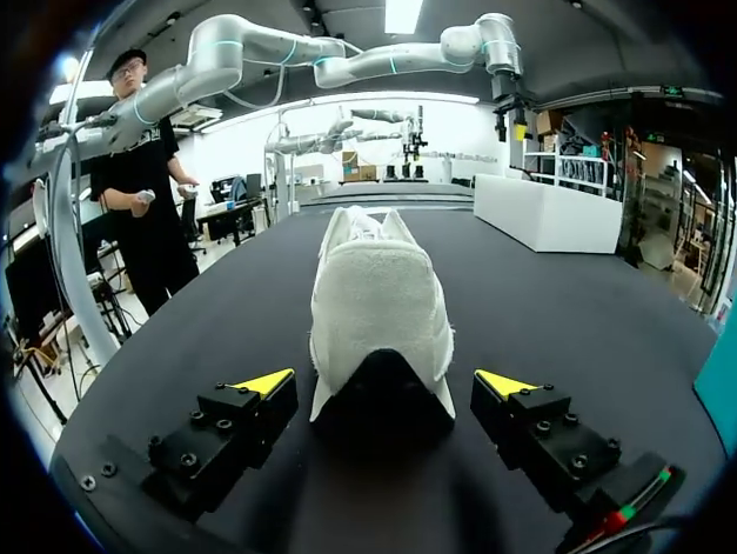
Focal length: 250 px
Operator: how far away is the shoe at <380, 307> from the camera in this shot
[A] 7.0 cm [B] 10.1 cm [C] 14.5 cm [D] 4.9 cm
Robot: [B]
Operator: What depth would a depth sensor at the camera report for the point at <373, 189>?
[A] 126.6 cm [B] 177.7 cm
Robot: [B]
Operator: Not the pixel distance, the real one: how far is the point at <373, 189> from the point at <202, 349>?
[A] 319.1 cm [B] 585.7 cm [C] 173.9 cm
Robot: [C]
Operator: Which is closer to the camera if you compare the point at <542, 175> and the point at <467, 349>?
[A] the point at <467, 349> [B] the point at <542, 175>
Robot: [A]
Operator: how far apart the point at <542, 175> and the shoe at <380, 307>
[A] 138.6 cm [B] 463.7 cm [C] 253.5 cm [D] 75.8 cm
Robot: [B]
